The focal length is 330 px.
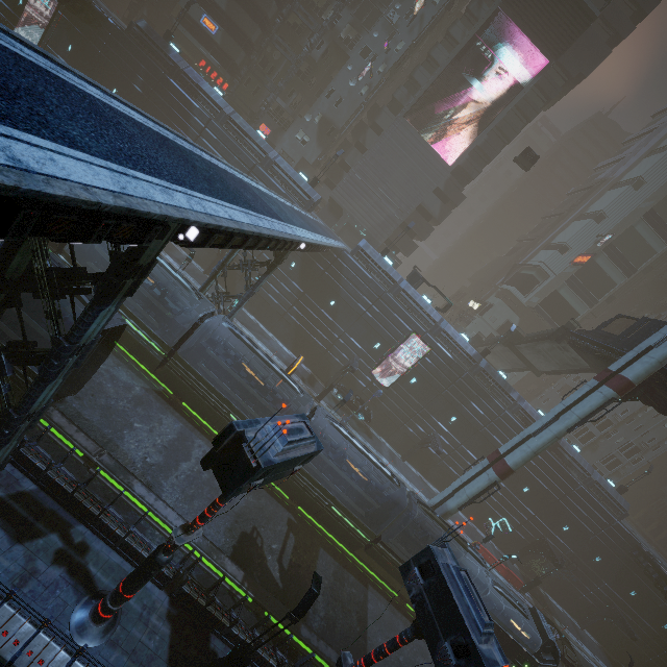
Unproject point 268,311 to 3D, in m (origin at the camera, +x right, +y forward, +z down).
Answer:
(-7.09, 36.31, -2.44)

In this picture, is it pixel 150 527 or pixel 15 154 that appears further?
pixel 150 527

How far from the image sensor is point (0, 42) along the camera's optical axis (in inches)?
209

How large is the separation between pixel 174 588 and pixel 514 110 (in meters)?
55.0

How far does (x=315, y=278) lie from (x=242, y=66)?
28.7 metres

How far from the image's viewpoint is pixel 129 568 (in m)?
12.1

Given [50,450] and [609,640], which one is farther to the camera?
[609,640]

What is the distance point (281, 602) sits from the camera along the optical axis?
1566 cm

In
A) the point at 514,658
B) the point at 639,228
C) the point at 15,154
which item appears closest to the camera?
the point at 15,154

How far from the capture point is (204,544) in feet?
49.3

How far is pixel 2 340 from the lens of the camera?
12.5 metres

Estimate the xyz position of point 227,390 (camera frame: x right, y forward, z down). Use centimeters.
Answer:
(-619, 1950, 332)

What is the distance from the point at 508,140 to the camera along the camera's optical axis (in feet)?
138

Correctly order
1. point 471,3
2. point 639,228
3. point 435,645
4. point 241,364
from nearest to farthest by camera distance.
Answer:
1. point 435,645
2. point 241,364
3. point 471,3
4. point 639,228

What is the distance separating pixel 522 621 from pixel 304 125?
172 feet

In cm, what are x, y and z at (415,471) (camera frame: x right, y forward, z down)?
(929, 3788, 1568)

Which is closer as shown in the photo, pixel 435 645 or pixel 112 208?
pixel 112 208

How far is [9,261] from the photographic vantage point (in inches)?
341

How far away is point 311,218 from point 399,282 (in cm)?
1123

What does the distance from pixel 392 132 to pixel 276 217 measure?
1358 inches

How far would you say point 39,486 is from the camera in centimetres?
1184

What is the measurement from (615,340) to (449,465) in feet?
67.9

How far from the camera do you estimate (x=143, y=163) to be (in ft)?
20.0
